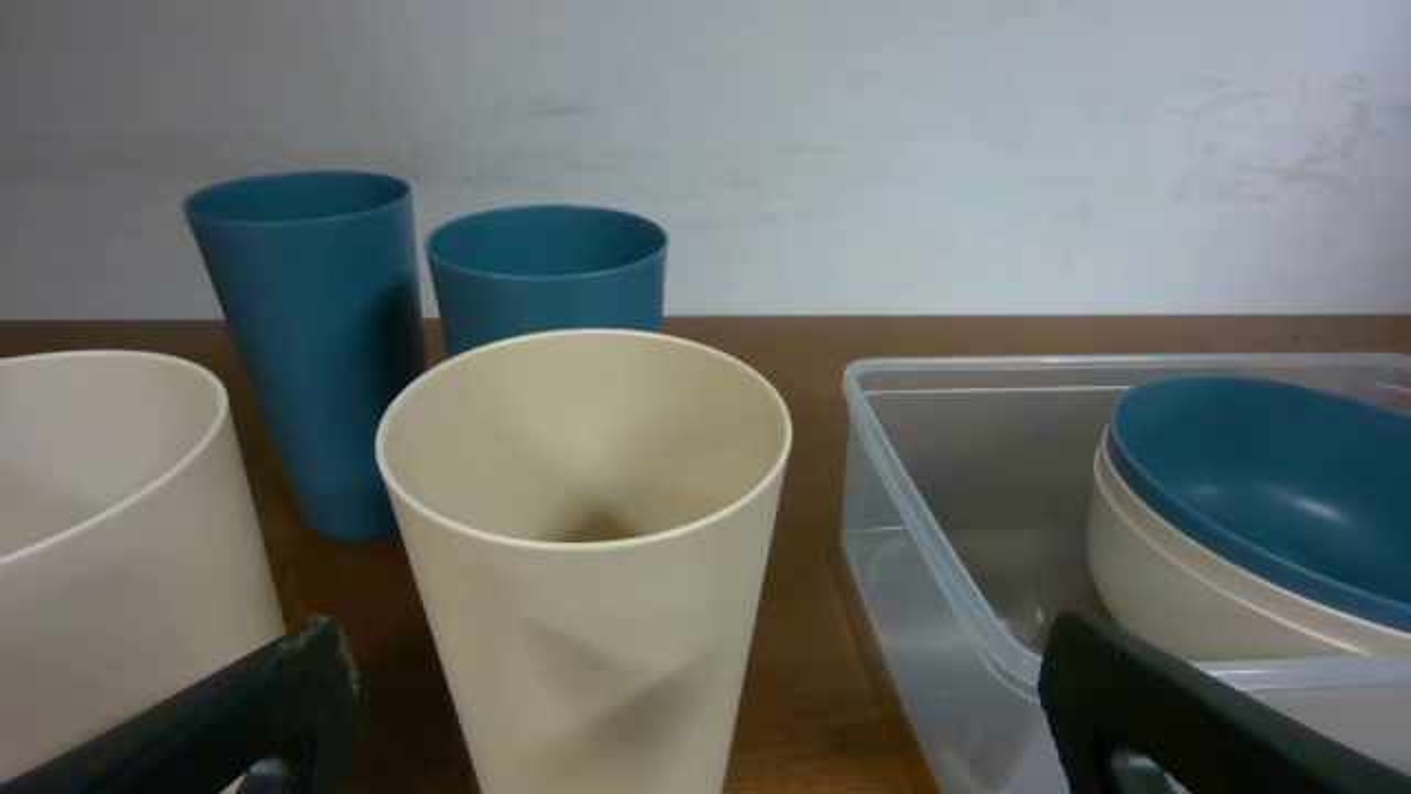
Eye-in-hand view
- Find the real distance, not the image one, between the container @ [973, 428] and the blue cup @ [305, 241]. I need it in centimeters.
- 31.1 cm
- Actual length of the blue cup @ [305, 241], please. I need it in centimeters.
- 17.7 cm
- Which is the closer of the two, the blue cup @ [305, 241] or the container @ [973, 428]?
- the blue cup
